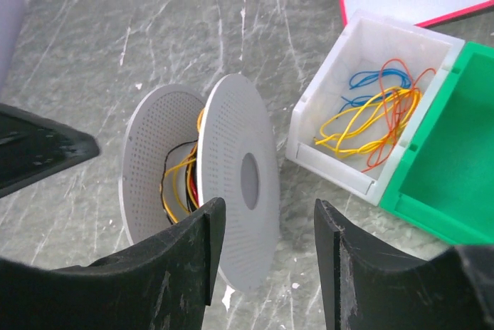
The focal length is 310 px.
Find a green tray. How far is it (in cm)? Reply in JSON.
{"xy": [483, 170], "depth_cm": 33.7}
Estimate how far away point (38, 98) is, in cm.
56.7
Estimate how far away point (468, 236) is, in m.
0.289
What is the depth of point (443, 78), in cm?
29.9
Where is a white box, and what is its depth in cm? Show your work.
Pixel: (376, 39)
Edge pixels: (324, 177), (407, 23)
Span in the image = √((407 - 324)² + (177 - 23)²) = 175 px
Real span ≈ 18.6 cm
Distance from the camera = focal length × real span / span in the image = 310 × 18.6 / 175 = 32.9 cm
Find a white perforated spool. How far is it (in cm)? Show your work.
Pixel: (236, 128)
Edge pixels: (226, 76), (250, 289)
Span in the image = √((250 - 226)² + (289 - 76)²) = 214 px
Real span ≈ 17.9 cm
Distance from the camera = focal length × real span / span in the image = 310 × 17.9 / 214 = 25.9 cm
